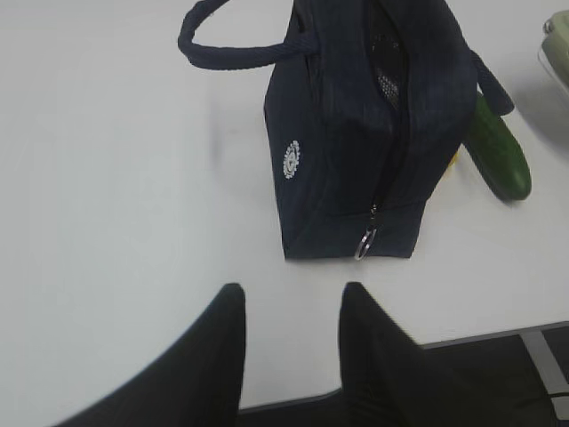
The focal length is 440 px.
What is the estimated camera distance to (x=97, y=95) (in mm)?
527

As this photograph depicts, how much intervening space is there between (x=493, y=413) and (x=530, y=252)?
0.421 m

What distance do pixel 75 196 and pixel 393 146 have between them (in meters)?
0.317

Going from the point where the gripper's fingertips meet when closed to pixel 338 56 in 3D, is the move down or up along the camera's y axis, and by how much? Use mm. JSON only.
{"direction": "up", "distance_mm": 129}

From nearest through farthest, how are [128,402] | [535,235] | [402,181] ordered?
[128,402] → [402,181] → [535,235]

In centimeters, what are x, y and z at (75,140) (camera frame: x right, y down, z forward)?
(-22.9, -6.3, 48.1)

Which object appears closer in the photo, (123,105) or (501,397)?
(501,397)

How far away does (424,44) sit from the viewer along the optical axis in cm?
31.7

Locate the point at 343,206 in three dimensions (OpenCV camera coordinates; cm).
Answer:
(4.5, 0.6, 33.0)

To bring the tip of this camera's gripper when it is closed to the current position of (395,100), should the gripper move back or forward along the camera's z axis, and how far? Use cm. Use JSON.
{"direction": "forward", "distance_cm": 18.0}

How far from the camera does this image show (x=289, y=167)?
39.7cm

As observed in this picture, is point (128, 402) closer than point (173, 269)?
Yes

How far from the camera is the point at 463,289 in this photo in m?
0.401

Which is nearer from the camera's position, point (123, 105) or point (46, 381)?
point (46, 381)

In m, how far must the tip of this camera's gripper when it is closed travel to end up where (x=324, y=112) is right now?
0.192

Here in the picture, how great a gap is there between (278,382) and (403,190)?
177 mm

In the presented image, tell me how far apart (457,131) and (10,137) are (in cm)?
45.3

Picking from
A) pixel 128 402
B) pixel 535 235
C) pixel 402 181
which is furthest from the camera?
pixel 535 235

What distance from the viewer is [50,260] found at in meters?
0.394

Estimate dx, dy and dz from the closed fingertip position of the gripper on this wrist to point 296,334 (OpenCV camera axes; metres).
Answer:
(0.008, 0.082, 0.247)

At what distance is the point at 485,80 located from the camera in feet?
1.222

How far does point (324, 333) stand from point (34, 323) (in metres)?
0.238

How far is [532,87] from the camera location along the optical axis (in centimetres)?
58.3

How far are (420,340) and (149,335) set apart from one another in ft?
0.737

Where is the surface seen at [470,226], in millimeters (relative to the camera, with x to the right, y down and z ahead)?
(188, 28, 444)

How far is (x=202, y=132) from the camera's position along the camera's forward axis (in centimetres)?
50.1

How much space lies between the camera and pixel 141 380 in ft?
0.245
